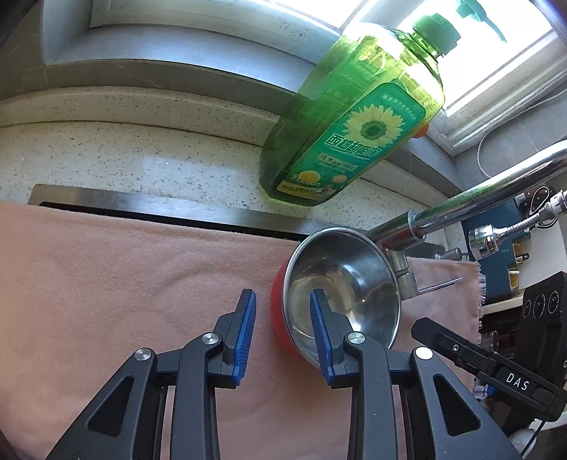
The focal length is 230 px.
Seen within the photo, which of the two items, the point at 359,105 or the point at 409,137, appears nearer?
the point at 359,105

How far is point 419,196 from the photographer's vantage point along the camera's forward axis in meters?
0.396

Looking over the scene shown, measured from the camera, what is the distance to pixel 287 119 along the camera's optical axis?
20.1 cm

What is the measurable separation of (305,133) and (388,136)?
0.220 ft

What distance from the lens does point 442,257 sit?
0.359 m

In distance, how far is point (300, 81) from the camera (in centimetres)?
22.7

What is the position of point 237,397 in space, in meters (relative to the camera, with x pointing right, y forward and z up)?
(-0.035, 0.135, -0.127)

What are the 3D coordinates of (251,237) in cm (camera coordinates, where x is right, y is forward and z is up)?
(-2.7, 19.2, -0.6)

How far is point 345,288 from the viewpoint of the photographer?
0.187m

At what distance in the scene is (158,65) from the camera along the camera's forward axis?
0.156m

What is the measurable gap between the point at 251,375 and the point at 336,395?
89 mm

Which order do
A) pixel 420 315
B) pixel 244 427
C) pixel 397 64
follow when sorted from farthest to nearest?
pixel 420 315
pixel 244 427
pixel 397 64

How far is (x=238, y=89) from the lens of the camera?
0.202 metres

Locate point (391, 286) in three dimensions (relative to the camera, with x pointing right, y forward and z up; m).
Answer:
(0.091, 0.171, -0.047)

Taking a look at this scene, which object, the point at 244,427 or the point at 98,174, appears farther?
the point at 98,174

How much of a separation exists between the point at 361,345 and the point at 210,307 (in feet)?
0.392

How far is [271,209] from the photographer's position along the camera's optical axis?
0.825ft

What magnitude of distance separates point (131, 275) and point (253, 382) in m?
0.122

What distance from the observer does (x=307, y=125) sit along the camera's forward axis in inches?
6.83

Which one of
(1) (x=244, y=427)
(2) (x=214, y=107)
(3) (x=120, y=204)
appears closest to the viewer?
(1) (x=244, y=427)

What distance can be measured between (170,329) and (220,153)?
19.4cm

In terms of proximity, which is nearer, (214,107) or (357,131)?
(357,131)

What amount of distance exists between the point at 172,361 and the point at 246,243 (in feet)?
0.420
